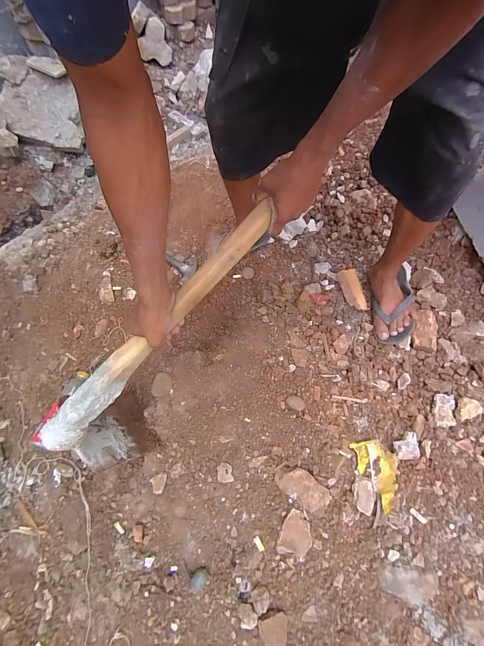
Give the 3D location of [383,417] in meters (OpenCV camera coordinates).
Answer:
(0.344, 0.229, 0.706)

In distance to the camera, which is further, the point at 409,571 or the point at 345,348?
the point at 345,348

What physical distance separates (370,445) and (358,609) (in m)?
0.297

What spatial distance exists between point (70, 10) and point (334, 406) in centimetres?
74.0

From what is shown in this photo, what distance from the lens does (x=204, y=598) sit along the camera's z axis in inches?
22.29

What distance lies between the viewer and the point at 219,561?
1.926 feet

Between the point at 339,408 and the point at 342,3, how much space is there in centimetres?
71.2

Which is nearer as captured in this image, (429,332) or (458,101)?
(458,101)

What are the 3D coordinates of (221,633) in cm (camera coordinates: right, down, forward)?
(-3.9, 58.3, 54.7)

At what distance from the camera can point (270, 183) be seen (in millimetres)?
411

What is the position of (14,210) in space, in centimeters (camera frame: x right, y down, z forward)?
(-103.0, -50.6, 131.4)

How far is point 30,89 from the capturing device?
1.293 meters

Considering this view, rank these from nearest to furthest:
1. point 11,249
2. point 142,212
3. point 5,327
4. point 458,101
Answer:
point 142,212
point 458,101
point 5,327
point 11,249

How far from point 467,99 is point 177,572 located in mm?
925

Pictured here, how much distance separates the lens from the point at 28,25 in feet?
3.899

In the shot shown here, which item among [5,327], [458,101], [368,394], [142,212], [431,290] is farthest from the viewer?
[5,327]

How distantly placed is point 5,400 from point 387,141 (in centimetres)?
111.4

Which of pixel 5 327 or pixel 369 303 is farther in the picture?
pixel 5 327

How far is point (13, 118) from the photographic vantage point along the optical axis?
4.221ft

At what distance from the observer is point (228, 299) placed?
0.868m

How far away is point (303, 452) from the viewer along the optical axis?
66.4 cm

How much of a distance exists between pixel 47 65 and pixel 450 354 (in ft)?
6.322

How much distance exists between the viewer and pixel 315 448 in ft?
2.176
